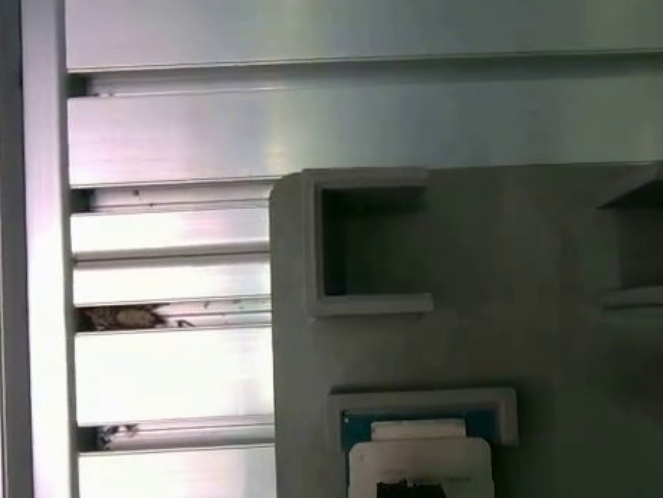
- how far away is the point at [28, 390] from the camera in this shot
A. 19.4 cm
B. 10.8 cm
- A.
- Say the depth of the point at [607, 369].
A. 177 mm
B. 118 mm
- A.
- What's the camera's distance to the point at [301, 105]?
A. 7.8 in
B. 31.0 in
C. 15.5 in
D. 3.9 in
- A.
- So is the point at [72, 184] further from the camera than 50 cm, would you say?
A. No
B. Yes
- A.
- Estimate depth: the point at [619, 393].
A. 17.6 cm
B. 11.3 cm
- A.
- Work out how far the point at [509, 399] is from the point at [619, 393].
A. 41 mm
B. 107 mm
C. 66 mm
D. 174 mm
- A.
